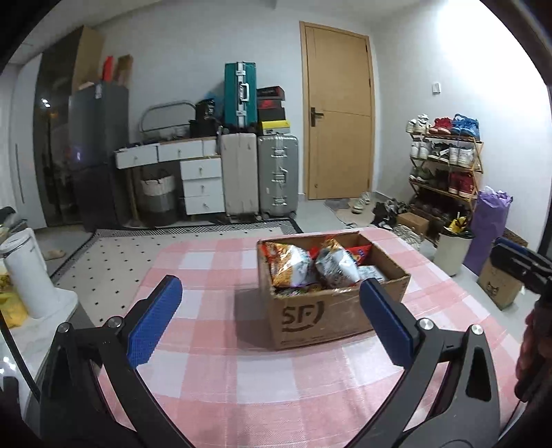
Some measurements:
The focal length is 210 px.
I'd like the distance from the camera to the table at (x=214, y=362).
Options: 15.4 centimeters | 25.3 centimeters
25.3 centimeters
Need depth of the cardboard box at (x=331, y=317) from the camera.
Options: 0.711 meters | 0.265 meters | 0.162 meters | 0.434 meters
0.265 meters
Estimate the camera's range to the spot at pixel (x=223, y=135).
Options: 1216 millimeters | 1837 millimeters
1837 millimeters
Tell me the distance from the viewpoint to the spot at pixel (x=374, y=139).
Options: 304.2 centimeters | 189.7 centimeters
304.2 centimeters
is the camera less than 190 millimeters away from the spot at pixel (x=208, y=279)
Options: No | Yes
No
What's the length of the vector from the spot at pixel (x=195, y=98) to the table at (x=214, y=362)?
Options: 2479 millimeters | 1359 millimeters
2479 millimeters
